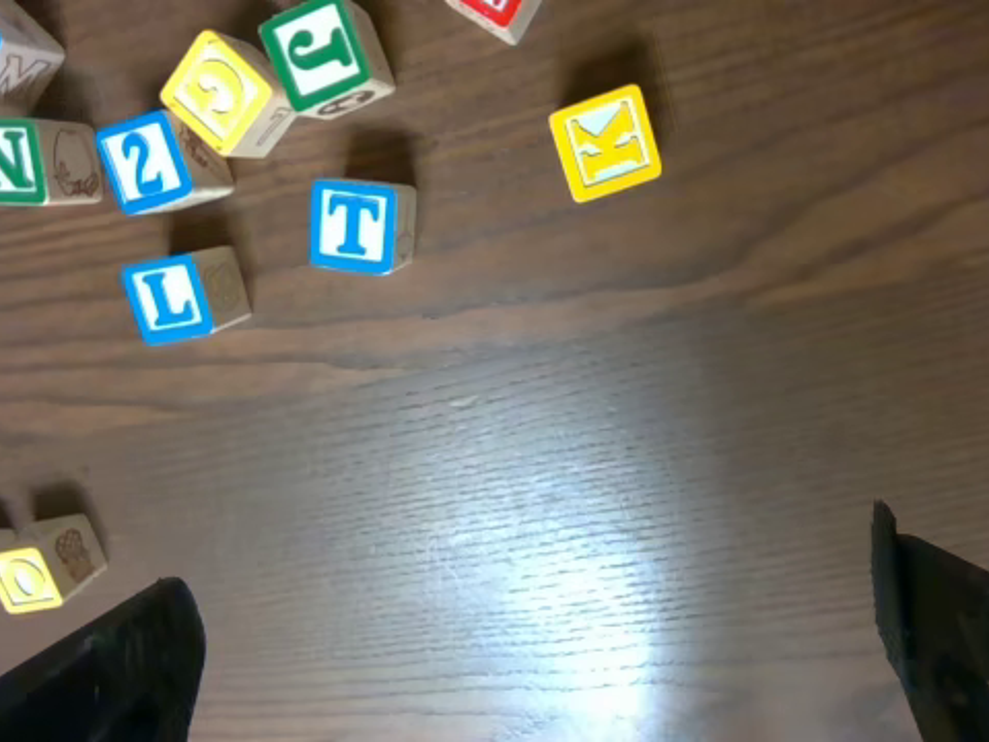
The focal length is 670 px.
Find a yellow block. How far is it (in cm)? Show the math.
Location: (15, 567)
Opposite edges: (9, 551), (37, 611)
Span in pixels = √((37 - 9)² + (611 - 551)²) = 66 px
True span ≈ 3.0 cm
Depth = focal length · true span / span in pixels = 670 · 3.0 / 66 = 30.5 cm
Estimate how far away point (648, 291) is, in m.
0.261
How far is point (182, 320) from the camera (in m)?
0.251
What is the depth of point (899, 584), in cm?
8.9
